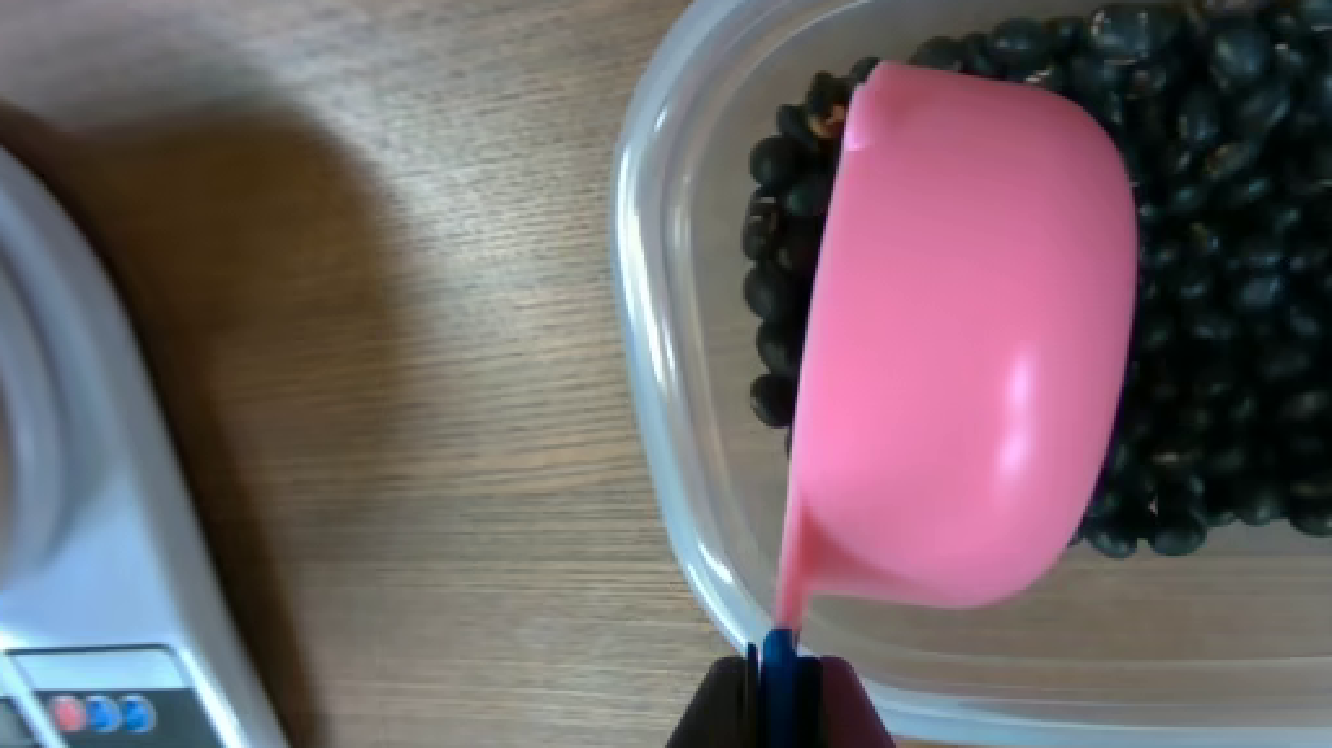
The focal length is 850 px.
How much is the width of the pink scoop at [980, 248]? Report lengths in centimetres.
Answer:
Just about 3.6 centimetres.
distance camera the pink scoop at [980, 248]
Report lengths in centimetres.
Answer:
Roughly 8.9 centimetres.
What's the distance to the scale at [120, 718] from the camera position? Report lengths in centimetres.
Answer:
24.8 centimetres.
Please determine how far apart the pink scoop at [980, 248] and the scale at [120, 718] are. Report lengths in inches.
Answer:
That's roughly 11.5 inches.
